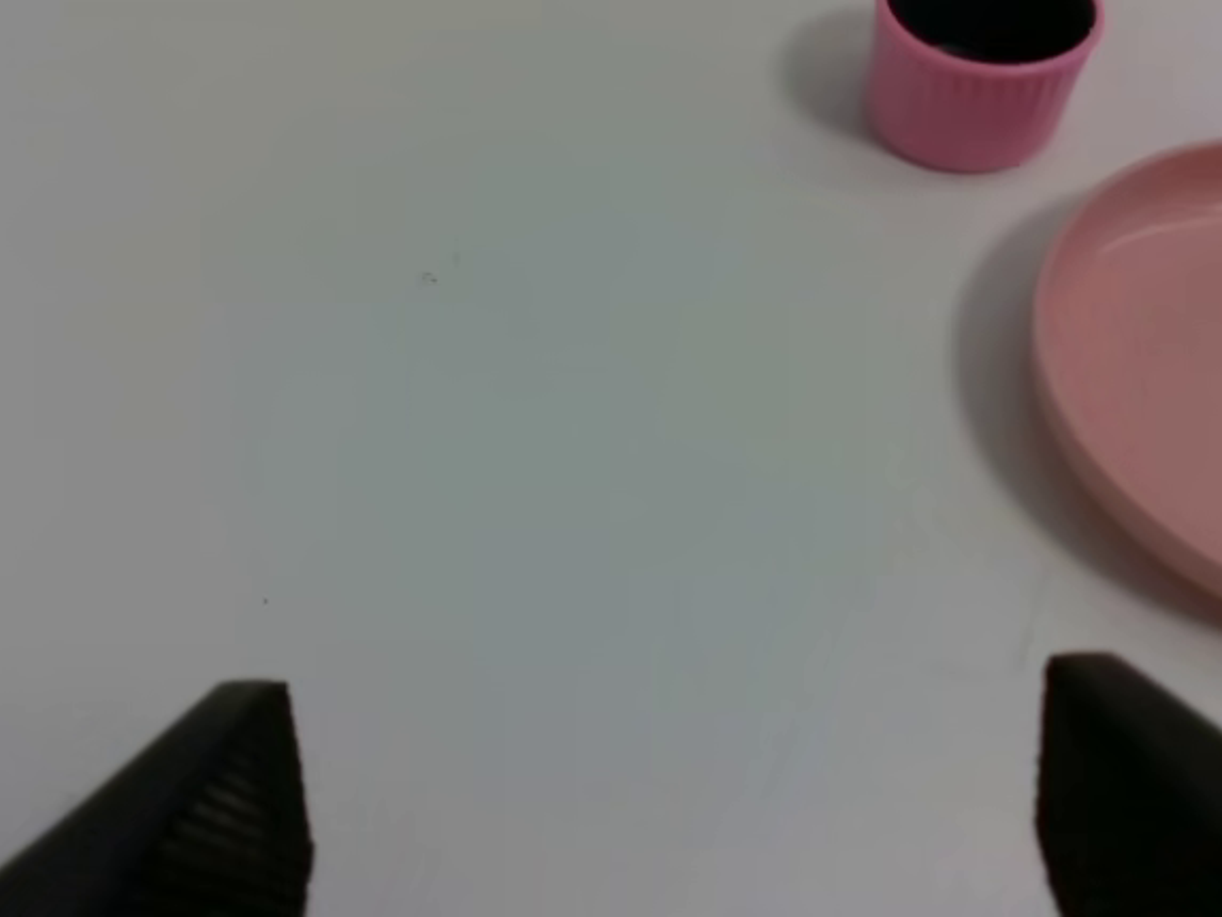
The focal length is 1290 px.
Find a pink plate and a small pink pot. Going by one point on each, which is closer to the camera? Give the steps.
Pink plate: pixel (1161, 340), depth ≈ 48.1 cm
Small pink pot: pixel (986, 22), depth ≈ 56.6 cm
Comparison: 48.1 < 56.6
Answer: pink plate
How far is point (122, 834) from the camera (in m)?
0.09
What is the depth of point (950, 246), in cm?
51.7
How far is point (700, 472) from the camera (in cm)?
43.7
